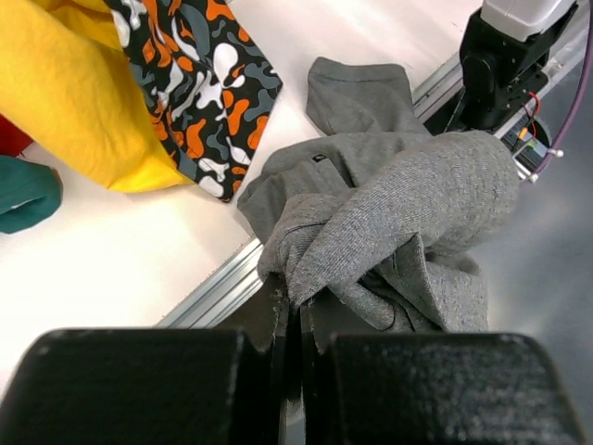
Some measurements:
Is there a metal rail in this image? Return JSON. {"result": true}
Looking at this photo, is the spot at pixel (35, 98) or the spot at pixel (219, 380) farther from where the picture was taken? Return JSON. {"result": "spot at pixel (35, 98)"}
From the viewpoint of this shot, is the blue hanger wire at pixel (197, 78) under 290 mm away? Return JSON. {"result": null}
